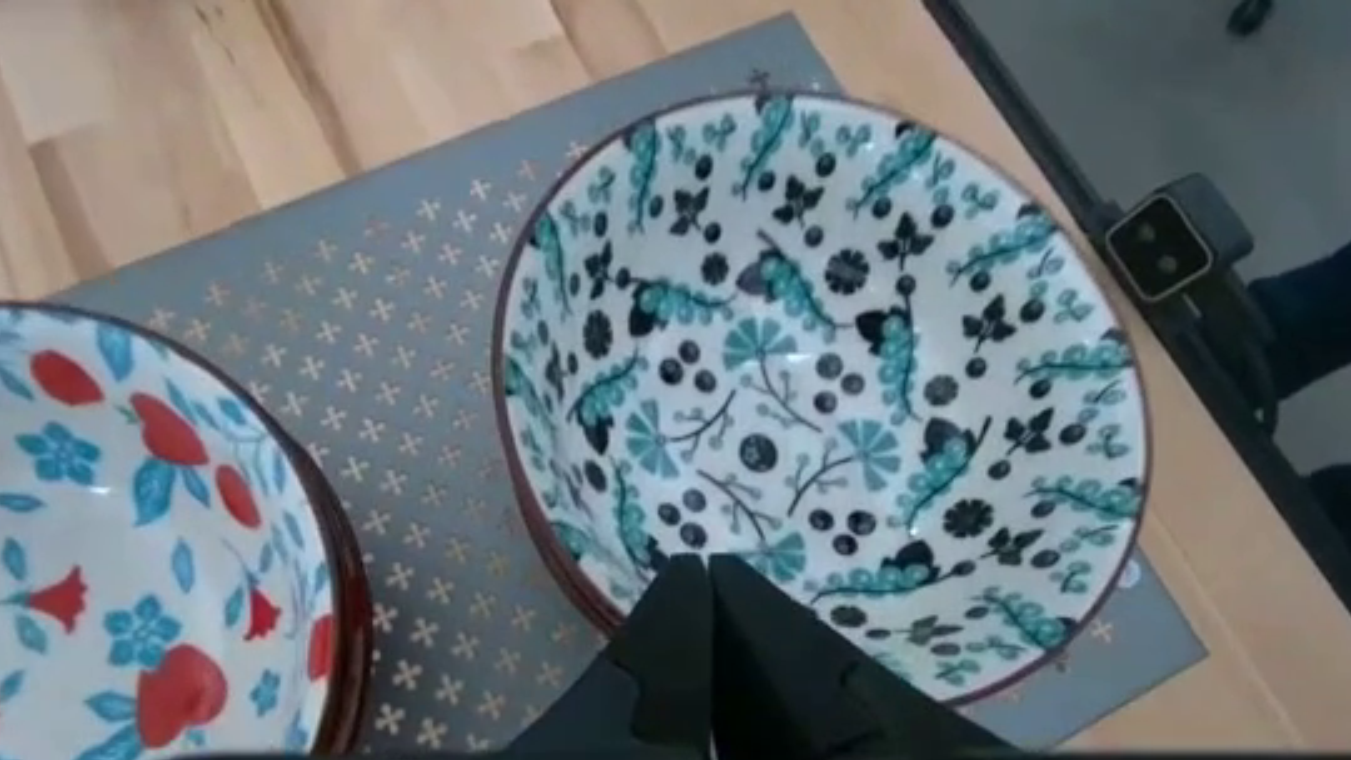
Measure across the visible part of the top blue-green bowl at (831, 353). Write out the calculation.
Real size ≈ 11.7 cm
Edges: (498, 303), (1147, 463)
Apparent size = √((1147 - 498)² + (463 - 303)²) = 668 px
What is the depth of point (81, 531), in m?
0.169
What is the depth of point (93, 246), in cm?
39.4
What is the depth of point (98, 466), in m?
0.166
